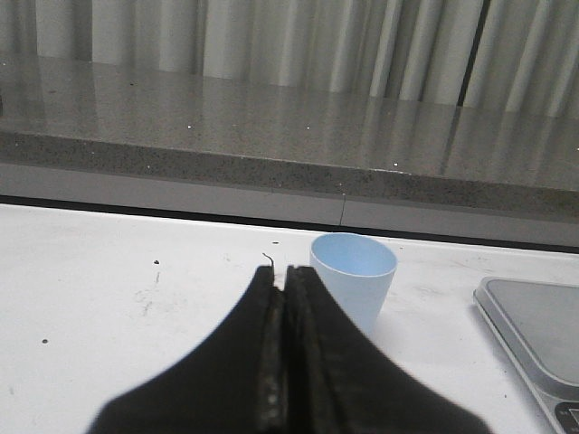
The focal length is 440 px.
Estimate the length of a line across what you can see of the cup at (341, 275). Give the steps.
Actual size: about 6.7 cm
Endpoints: (310, 264), (386, 293)
Size in the image = sqrt((386 - 310)^2 + (293 - 264)^2) = 81 px
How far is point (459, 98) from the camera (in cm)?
119.4
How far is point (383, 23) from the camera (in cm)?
112.1
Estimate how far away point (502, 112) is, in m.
1.16
